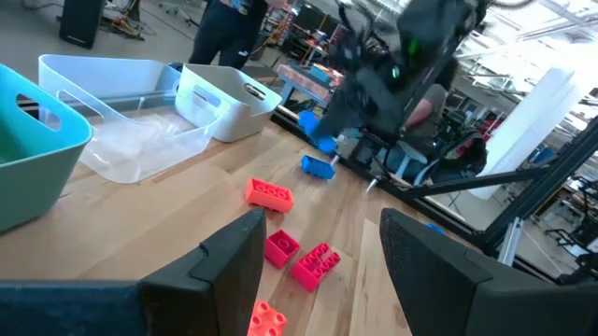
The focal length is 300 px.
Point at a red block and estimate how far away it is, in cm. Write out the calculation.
Pixel: (266, 195)
Opposite edges: (246, 189), (293, 202)
Apparent size = √((293 - 246)² + (202 - 189)²) = 49 px
Actual size ≈ 6.7 cm
Depth = focal length · actual size / apparent size = 300 · 6.7 / 49 = 41.0 cm
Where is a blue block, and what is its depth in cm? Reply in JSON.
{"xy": [319, 168], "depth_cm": 59.6}
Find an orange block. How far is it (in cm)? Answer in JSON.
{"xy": [268, 321], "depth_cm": 24.5}
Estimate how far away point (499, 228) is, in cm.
68.9
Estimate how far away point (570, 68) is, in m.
3.451
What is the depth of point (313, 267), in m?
0.337
